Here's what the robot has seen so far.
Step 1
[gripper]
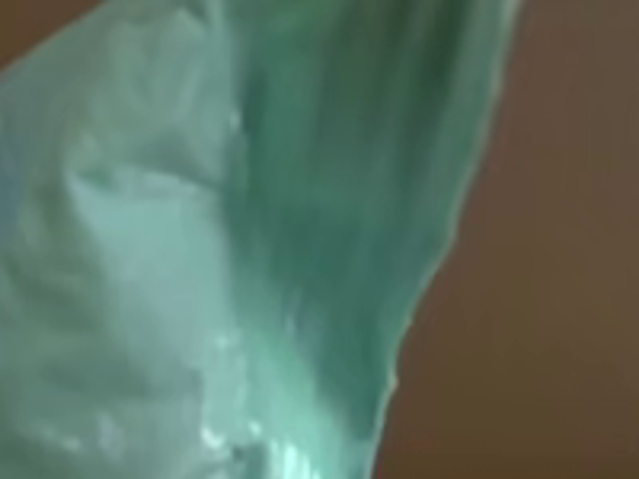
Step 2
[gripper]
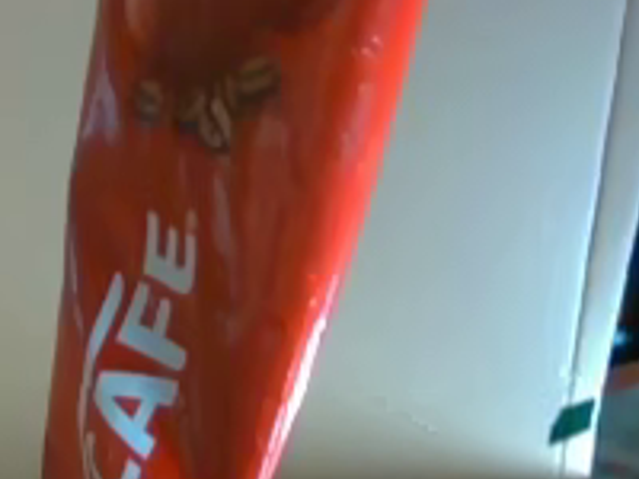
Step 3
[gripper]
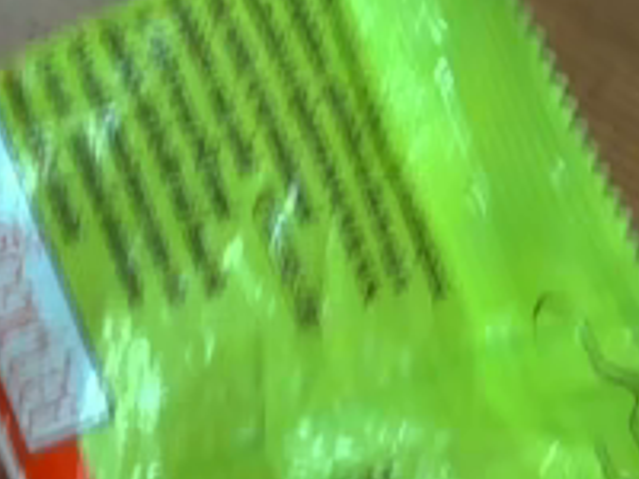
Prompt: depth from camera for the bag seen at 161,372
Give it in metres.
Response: 0.149

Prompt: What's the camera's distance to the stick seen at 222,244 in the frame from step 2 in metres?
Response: 0.089

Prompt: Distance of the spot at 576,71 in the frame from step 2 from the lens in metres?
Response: 0.677

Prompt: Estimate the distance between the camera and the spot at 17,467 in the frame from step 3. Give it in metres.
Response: 0.146

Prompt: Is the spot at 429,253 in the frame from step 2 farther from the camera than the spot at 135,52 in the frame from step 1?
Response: Yes.

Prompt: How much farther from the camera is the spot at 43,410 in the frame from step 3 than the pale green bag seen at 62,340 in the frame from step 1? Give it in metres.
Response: 0.090

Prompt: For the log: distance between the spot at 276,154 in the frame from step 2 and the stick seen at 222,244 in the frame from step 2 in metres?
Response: 0.009

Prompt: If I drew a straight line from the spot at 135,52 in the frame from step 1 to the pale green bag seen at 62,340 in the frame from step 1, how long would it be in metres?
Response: 0.018

